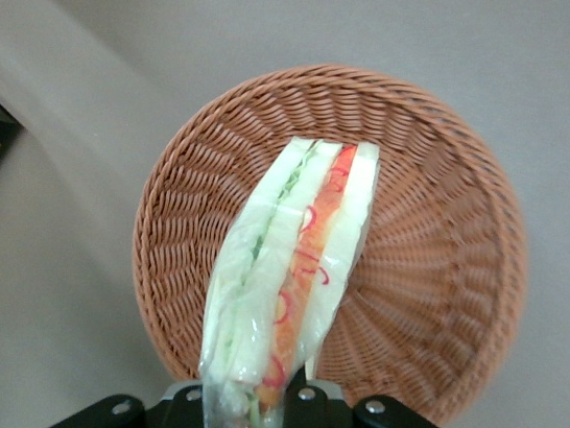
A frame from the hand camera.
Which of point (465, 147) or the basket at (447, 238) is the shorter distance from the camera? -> Point (465, 147)
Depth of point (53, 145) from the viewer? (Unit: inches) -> 15.7 in
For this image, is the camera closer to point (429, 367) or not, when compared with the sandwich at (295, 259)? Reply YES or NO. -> NO
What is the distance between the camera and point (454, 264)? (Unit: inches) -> 12.2 in
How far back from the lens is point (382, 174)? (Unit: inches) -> 12.5 in
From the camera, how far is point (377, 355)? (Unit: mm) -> 328 mm
